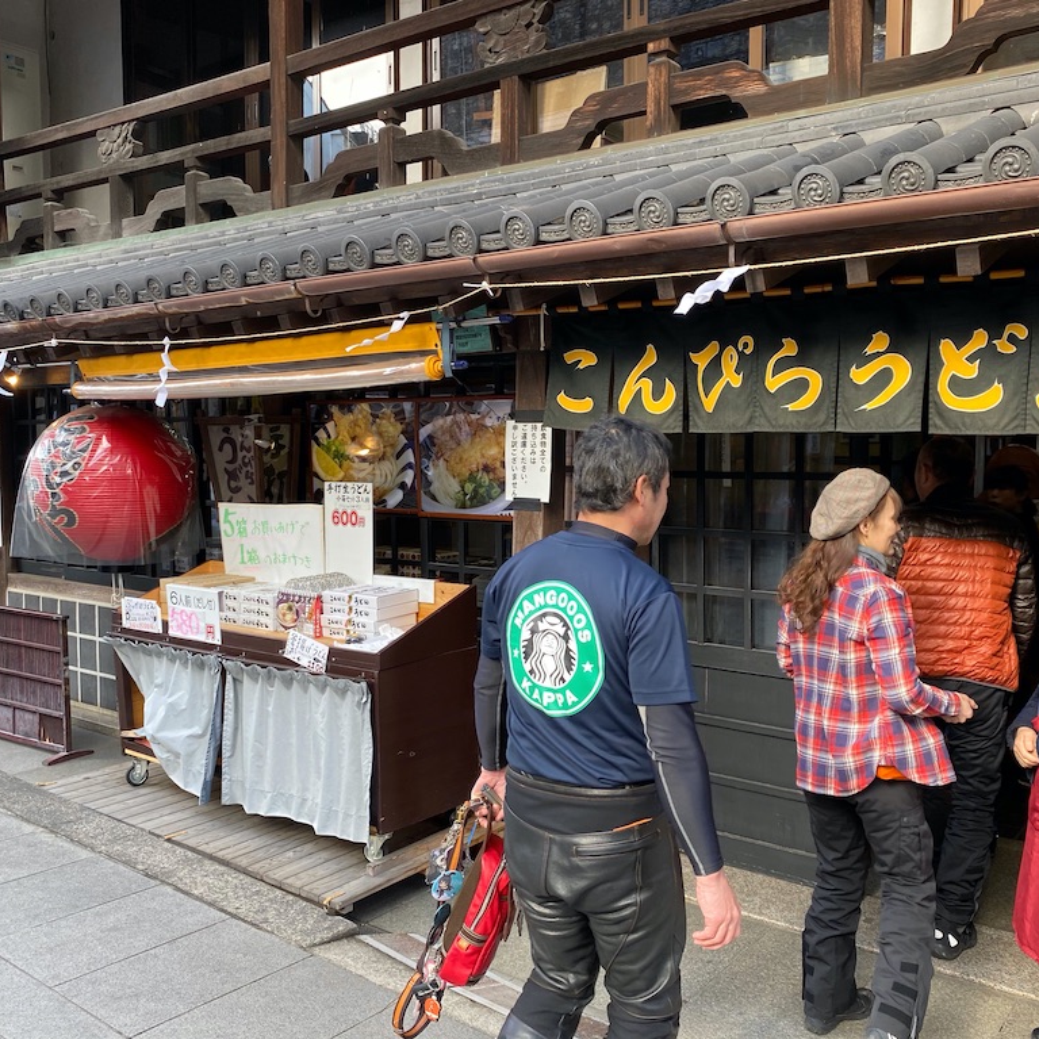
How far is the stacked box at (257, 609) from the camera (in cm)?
685.2
